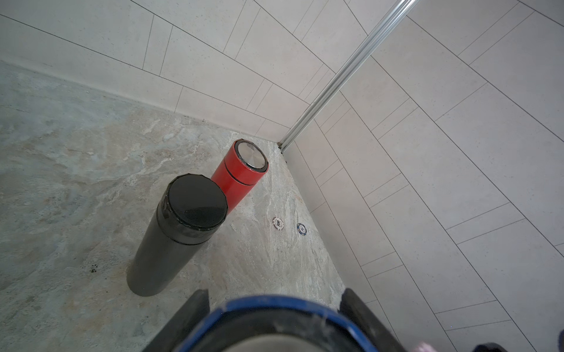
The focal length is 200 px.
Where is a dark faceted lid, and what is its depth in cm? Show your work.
Location: (196, 197)
Edge pixels: (175, 179), (220, 224)
Size in pixels = √((220 − 175)² + (224 − 179)²) = 64 px
Physical size ≈ 6.0 cm
Distance from the camera = focal length × physical size / size in pixels = 200 × 6.0 / 64 = 18.8 cm
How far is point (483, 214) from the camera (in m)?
0.44
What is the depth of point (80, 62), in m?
0.42
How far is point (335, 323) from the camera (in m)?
0.06
